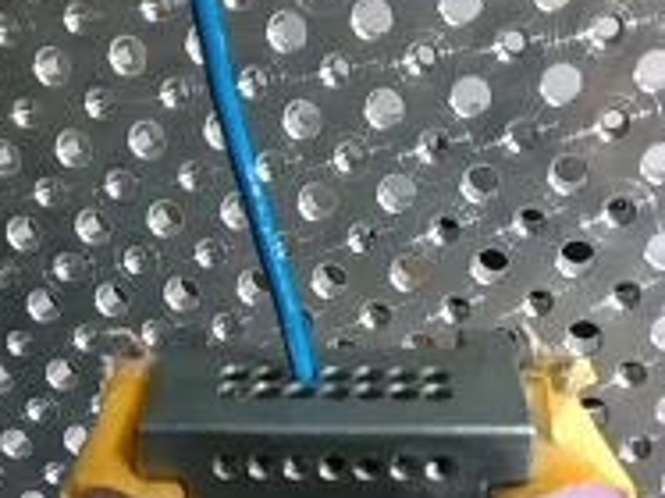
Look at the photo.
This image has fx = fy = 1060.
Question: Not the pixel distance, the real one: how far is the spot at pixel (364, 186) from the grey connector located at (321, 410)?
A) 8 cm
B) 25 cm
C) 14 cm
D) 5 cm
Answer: C

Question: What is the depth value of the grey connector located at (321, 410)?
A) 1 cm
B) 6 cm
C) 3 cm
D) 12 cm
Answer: D

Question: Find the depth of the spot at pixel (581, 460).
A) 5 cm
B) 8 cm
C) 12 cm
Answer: C

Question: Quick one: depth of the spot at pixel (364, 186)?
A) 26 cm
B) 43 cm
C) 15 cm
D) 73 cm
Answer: A

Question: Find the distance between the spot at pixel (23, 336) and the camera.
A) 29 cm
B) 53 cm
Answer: A

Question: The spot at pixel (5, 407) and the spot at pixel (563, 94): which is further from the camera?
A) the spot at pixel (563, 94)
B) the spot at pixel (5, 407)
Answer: B

